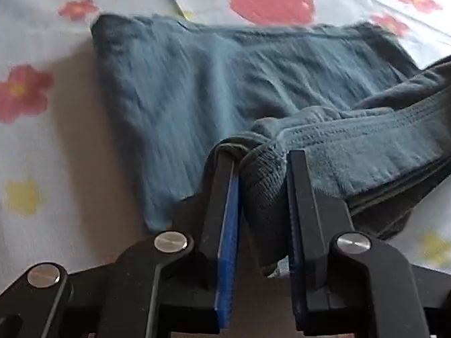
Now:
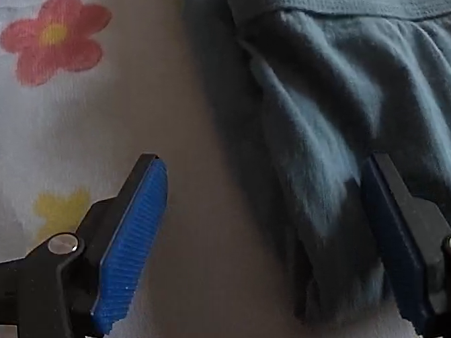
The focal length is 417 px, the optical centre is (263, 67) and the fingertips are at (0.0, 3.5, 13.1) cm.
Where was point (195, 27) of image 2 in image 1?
[106, 88]
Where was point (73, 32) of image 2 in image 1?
[29, 90]
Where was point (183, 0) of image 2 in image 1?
[99, 70]
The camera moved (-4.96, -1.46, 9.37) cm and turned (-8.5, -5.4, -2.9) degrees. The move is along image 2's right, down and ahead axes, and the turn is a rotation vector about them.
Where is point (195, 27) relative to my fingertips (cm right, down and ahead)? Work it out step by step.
In image 1: (106, 88)
Lens distortion: too large to triangulate
Depth: about 16.1 cm
Right of the camera = (x - centre x) * depth / focal length = (195 - 263) * 16.1 / 417 = -2.6 cm
Down from the camera = (y - centre y) * depth / focal length = (27 - 67) * 16.1 / 417 = -1.5 cm
From the fingertips = (right, down, depth) - fingertips = (-2.6, -1.5, 16.1) - (0.0, 3.5, 13.1) = (-2.6, -5.0, 3.0) cm
Is that point where the fingertips would close? no
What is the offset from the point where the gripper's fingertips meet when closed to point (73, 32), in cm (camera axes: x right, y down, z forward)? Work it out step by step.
In image 1: (29, 90)
Lens distortion: too large to triangulate
Depth: about 16.7 cm
Right of the camera: about -8.2 cm
Down from the camera: about -1.5 cm
From the fingertips = (right, down, depth) - fingertips = (-8.2, -1.5, 16.7) - (0.0, 3.5, 13.1) = (-8.2, -5.0, 3.6) cm
Is that point where the fingertips would close? no
